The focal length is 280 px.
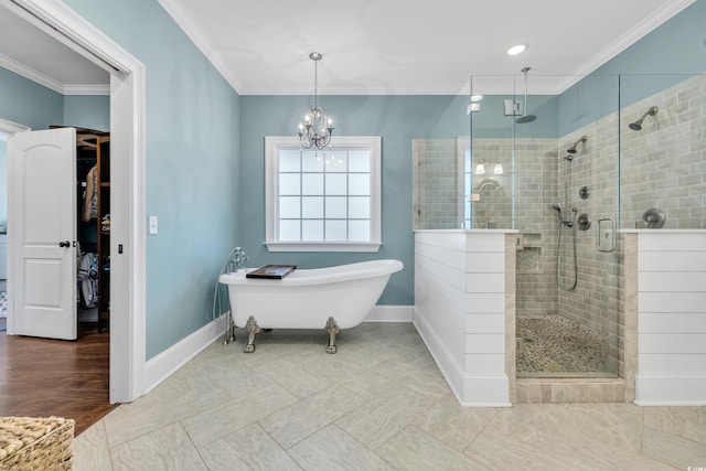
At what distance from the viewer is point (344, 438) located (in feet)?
4.54

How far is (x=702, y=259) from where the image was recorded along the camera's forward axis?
5.49ft

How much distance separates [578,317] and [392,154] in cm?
225

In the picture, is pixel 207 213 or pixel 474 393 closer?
pixel 474 393

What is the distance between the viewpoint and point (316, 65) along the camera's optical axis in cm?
275

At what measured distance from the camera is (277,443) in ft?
4.43

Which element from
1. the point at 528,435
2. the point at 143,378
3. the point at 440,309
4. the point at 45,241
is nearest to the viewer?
the point at 528,435

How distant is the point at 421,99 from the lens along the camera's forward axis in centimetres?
316

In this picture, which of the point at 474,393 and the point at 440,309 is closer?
the point at 474,393

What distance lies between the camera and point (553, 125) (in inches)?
104

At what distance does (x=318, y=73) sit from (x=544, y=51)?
211cm

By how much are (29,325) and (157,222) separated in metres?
2.18

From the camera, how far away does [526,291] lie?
2018 mm

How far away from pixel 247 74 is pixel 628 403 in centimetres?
399

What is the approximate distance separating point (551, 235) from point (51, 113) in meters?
4.94

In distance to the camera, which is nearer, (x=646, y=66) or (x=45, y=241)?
(x=646, y=66)

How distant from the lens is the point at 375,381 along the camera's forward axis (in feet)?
6.27

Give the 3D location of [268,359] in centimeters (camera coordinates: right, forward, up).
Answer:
(-66, 222, -97)

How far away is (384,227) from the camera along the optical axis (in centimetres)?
321

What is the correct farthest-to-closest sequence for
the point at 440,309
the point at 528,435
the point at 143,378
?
1. the point at 440,309
2. the point at 143,378
3. the point at 528,435

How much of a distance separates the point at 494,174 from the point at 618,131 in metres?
0.82

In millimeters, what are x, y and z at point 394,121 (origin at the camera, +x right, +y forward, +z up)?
(463, 3172, 1271)

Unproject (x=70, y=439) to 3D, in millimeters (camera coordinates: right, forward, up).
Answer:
(-869, 871, -627)
